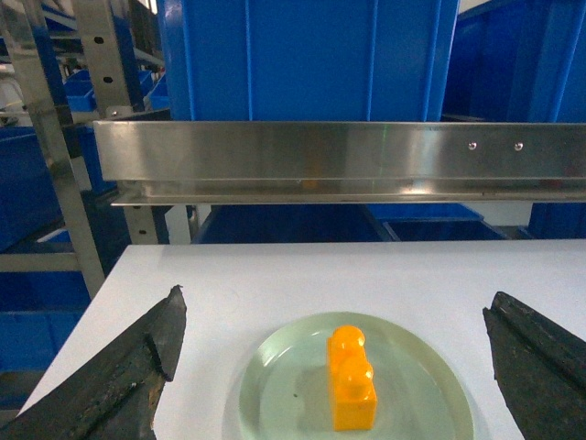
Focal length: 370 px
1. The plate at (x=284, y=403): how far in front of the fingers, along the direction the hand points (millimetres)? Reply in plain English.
For the fingertips to be even with the plate at (x=284, y=403), the arm must advance 110 mm.
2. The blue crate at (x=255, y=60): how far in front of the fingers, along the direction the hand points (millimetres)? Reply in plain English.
For the fingertips to be even with the blue crate at (x=255, y=60), the arm must advance 357 mm.
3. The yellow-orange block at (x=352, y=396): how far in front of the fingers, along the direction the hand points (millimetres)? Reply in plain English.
For the fingertips to be even with the yellow-orange block at (x=352, y=396), the arm must advance 94 mm.
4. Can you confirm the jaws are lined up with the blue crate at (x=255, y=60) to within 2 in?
no
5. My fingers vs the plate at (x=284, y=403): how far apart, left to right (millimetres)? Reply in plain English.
Compared with the fingertips, the plate at (x=284, y=403) sits off to the side by 22 mm left.
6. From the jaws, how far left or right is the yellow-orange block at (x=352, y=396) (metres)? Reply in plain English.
The side offset from the fingertips to the yellow-orange block at (x=352, y=396) works out to 0.030 m right.
